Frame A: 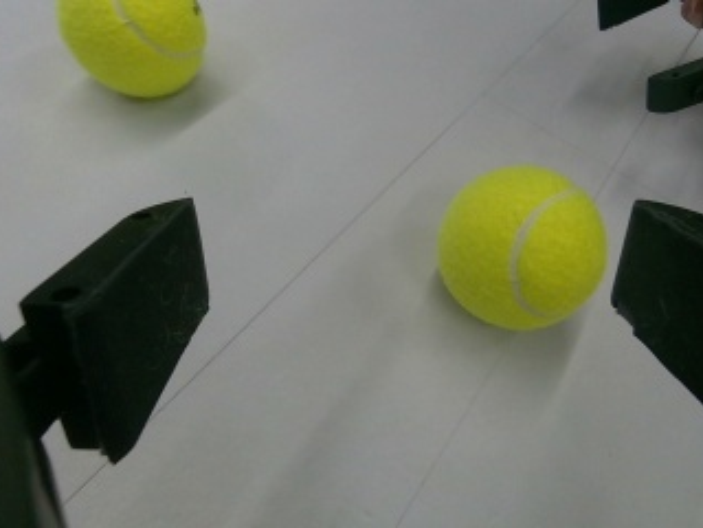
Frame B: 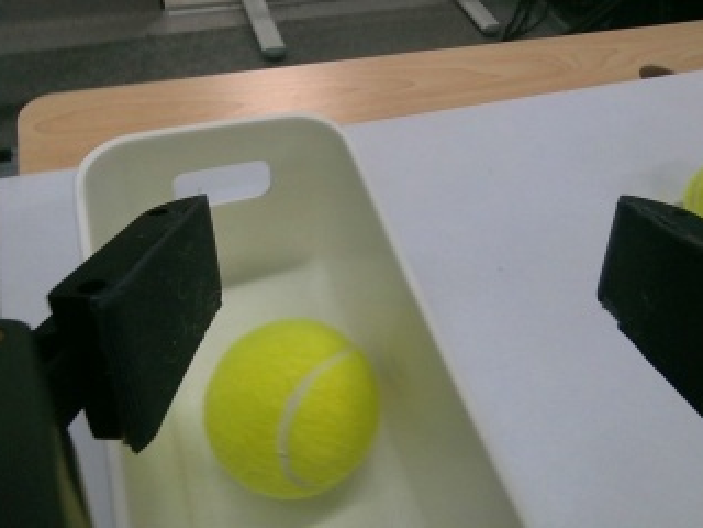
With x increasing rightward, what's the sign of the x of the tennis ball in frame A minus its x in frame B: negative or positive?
positive

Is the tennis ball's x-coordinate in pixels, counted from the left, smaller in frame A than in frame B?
no

